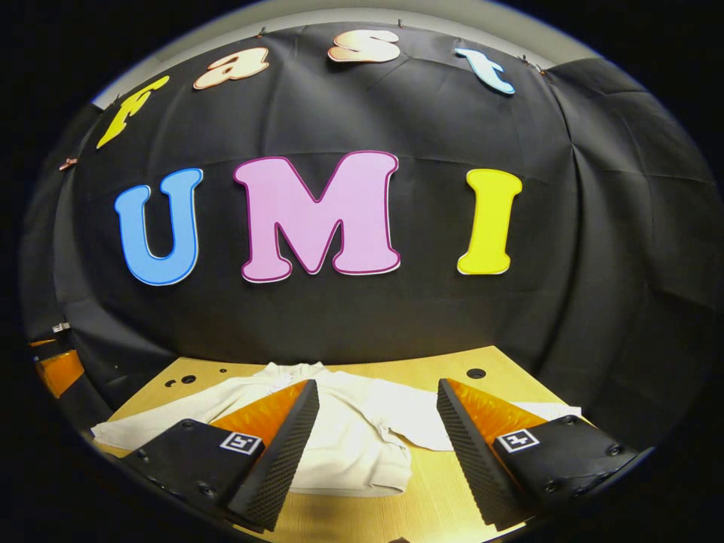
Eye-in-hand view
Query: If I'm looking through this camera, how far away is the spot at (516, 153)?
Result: 49.4 cm
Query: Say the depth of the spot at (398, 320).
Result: 60.8 cm
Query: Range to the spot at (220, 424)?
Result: 7.5 cm
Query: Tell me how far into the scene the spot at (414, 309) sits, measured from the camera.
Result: 59.8 cm
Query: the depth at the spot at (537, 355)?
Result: 69.2 cm
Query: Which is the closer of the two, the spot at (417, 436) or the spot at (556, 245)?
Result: The spot at (417, 436)
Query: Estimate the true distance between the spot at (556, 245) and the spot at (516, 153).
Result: 35.1 cm
